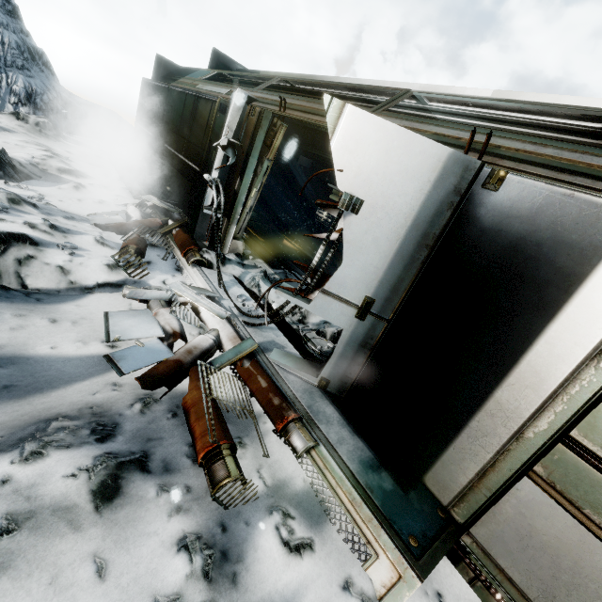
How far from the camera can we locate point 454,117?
4465mm

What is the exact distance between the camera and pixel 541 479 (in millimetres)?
2090

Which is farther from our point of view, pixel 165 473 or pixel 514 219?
pixel 514 219

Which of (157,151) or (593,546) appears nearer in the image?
(593,546)

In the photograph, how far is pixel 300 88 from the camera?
22.2 feet

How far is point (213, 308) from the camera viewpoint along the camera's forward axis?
13.3 feet

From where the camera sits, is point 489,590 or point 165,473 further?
point 489,590

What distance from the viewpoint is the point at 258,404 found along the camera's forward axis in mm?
3271

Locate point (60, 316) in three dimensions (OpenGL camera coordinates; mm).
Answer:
(-2757, -178, -3453)

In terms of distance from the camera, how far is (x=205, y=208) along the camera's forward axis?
203 inches

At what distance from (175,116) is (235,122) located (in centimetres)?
463

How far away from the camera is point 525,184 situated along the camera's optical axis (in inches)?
92.6

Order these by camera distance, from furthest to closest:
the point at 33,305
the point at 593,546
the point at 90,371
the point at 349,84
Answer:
the point at 349,84, the point at 33,305, the point at 90,371, the point at 593,546

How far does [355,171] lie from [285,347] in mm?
2300

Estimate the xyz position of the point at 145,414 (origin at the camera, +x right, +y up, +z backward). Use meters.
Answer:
(-1.31, -0.95, -2.53)

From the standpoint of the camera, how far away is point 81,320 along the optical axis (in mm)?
3529

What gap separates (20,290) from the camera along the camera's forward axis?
362 centimetres

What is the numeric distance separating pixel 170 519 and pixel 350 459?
1547 mm

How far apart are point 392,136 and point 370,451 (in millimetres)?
2899

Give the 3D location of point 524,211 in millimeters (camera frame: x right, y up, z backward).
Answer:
(1744, 701, -2350)

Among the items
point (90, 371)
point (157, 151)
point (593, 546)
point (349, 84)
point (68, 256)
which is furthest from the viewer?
point (157, 151)

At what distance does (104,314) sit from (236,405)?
1980 mm

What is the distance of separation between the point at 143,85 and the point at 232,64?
3.63 m
